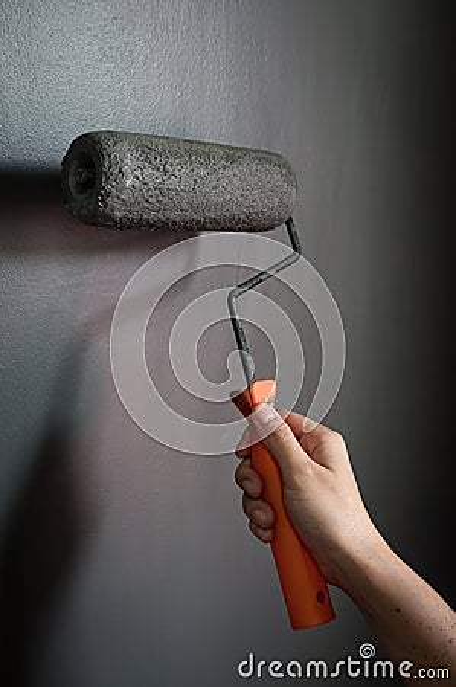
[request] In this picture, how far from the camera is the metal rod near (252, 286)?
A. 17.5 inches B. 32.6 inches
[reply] B.
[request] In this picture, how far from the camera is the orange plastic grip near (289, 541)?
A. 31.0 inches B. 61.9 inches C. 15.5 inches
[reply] A.
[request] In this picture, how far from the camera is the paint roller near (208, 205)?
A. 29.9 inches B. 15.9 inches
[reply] A.
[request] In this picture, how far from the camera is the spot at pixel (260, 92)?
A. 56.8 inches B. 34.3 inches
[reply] B.
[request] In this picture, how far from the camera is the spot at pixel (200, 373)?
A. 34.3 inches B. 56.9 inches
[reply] A.
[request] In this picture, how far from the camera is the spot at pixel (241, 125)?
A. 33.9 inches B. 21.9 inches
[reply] A.
